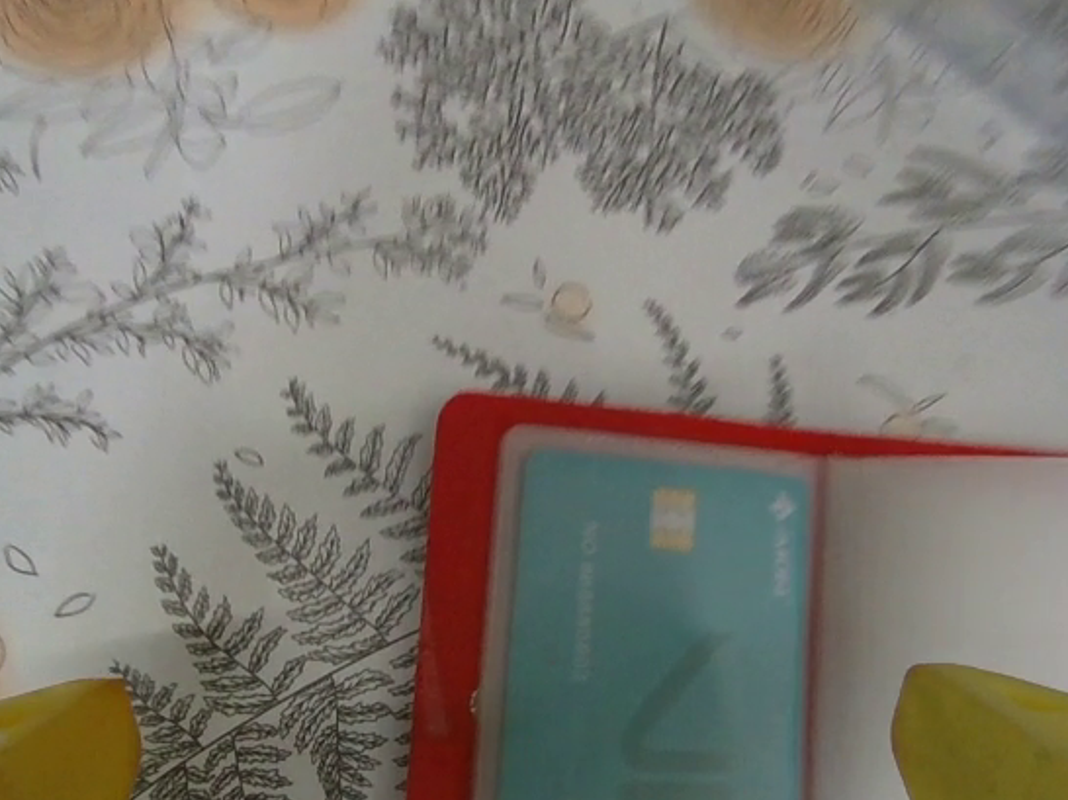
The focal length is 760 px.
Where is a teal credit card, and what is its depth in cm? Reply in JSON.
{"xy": [656, 712], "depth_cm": 13.1}
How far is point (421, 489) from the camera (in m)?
0.14
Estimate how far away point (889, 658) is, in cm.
13.9
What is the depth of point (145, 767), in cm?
13.0
